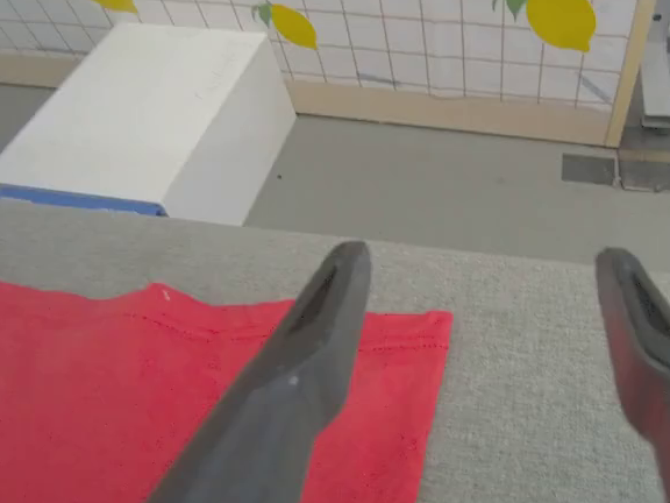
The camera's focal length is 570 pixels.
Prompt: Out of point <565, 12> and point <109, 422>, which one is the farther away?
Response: point <565, 12>

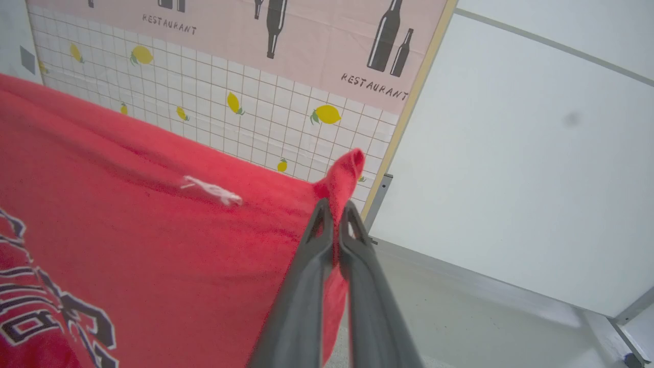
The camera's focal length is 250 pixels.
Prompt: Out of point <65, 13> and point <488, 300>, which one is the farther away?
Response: point <488, 300>

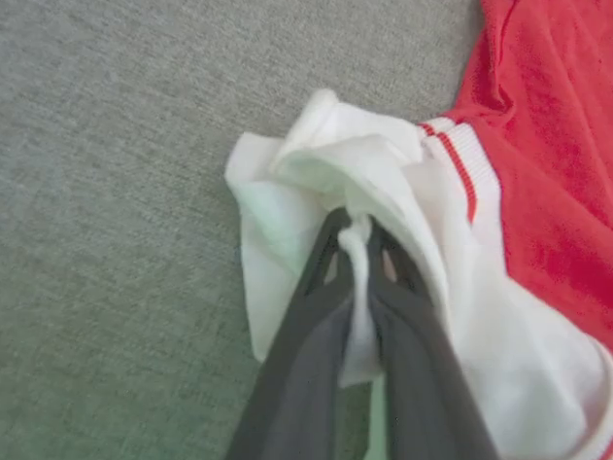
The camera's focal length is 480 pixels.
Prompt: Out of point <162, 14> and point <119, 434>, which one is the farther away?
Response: point <162, 14>

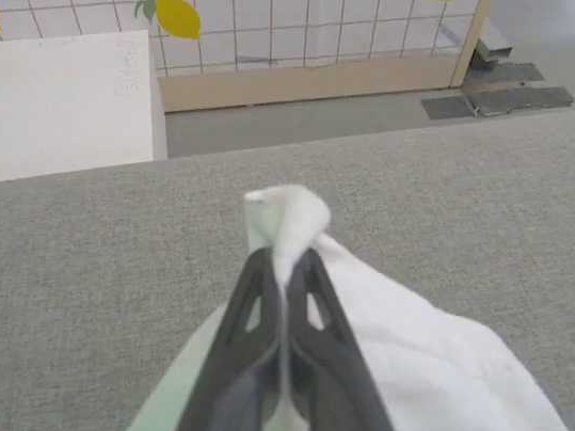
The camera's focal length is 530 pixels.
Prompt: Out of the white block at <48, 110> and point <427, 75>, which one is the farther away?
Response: point <427, 75>

